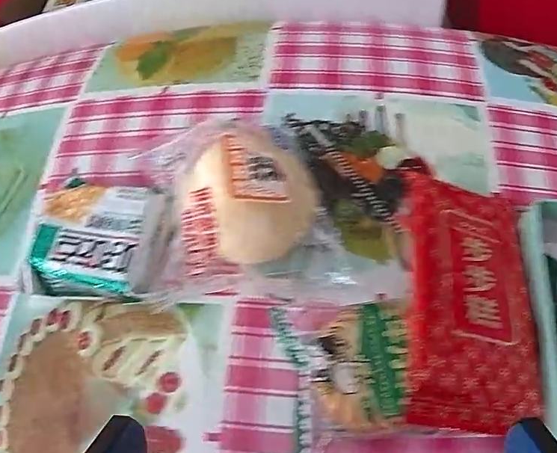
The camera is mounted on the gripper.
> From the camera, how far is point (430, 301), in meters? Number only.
0.159
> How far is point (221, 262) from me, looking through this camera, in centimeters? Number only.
16.2
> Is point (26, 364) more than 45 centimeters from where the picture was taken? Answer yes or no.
no
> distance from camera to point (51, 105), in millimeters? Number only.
273
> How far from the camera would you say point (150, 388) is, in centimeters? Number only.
17.9
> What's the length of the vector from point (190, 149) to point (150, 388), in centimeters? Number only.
9.9
